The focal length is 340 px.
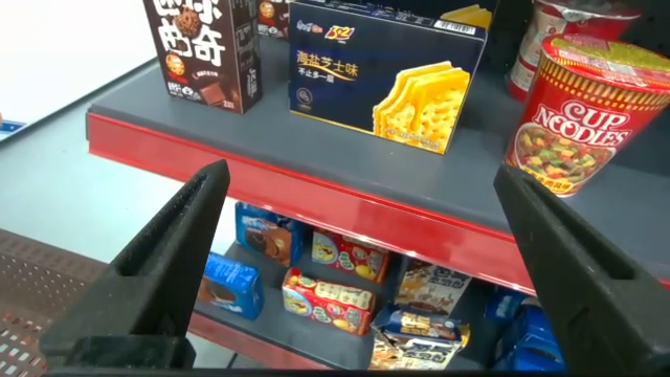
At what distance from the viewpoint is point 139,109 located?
35.7cm

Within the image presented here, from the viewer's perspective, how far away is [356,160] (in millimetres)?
311

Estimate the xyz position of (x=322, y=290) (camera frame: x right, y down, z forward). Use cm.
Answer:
(-2.3, 18.3, 64.8)

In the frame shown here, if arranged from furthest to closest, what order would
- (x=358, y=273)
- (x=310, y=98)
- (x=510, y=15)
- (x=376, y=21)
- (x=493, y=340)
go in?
(x=358, y=273), (x=493, y=340), (x=510, y=15), (x=310, y=98), (x=376, y=21)

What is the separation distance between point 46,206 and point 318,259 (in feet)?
5.287

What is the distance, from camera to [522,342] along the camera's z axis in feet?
1.726

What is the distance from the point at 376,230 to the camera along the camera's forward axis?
11.77 inches

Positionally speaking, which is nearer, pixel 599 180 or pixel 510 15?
pixel 599 180

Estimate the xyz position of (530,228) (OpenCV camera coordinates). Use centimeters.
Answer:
(6.1, 1.1, 10.7)

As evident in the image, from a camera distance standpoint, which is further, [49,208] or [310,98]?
[49,208]

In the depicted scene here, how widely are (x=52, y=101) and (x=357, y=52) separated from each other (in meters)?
2.495

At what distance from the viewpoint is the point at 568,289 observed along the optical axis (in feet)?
0.289

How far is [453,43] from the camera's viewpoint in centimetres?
25.4

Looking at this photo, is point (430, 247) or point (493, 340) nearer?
point (430, 247)

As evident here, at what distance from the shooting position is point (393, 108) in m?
0.307

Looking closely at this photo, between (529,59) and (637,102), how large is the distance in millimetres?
189

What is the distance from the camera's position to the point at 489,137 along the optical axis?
1.141 feet

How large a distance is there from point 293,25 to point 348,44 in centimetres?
5.1

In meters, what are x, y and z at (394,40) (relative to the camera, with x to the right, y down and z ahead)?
(0.046, -0.121, 0.270)

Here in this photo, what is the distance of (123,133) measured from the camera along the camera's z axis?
35.3cm

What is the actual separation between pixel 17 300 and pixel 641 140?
64.6 cm

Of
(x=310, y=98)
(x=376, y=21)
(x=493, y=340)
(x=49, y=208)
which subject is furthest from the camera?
(x=49, y=208)

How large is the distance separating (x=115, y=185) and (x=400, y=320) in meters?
1.706
